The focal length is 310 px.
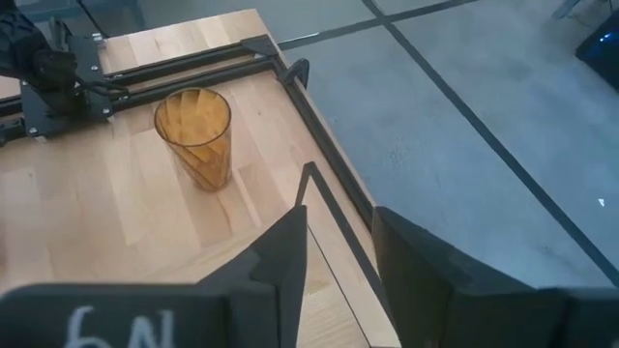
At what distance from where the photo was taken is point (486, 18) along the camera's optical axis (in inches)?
90.99

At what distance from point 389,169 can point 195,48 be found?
3.766 ft

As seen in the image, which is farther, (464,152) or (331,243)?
(464,152)

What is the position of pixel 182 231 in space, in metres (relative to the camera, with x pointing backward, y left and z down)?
(-0.467, 0.190, 0.086)

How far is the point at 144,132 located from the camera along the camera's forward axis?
21.24 inches

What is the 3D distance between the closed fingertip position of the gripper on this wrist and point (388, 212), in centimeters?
1.9

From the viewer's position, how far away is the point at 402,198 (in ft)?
4.936

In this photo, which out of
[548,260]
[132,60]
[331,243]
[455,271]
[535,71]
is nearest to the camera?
[455,271]

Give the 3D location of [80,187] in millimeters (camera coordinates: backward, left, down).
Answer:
(-481, 353, 20)

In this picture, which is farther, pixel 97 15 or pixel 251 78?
pixel 97 15

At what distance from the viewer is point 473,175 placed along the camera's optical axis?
161.7cm

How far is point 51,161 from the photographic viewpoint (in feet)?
1.622

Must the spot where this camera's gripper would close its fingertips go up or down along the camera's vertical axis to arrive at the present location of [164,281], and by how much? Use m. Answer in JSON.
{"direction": "down", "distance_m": 0.118}

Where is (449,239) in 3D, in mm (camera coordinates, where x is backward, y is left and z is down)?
(-1432, -639, 298)

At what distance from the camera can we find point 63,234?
444 millimetres

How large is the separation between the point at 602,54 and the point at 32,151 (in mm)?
2940

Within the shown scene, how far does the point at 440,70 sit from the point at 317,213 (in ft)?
6.000

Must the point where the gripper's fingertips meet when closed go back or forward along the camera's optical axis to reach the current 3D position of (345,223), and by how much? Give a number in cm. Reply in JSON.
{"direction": "forward", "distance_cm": 20.2}

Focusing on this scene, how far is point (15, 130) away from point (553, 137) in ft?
7.545

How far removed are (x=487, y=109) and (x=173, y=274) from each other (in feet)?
6.498

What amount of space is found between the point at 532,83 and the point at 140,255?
7.892 ft

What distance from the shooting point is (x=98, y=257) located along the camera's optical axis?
1.427 ft

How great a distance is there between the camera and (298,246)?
9.5 centimetres

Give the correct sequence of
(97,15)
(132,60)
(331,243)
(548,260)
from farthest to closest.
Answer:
(97,15) > (548,260) > (132,60) > (331,243)

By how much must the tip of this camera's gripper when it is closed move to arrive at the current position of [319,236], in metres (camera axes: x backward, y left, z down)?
(-0.344, -0.004, 0.071)

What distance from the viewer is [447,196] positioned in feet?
5.044

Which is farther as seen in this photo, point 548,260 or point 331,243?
point 548,260
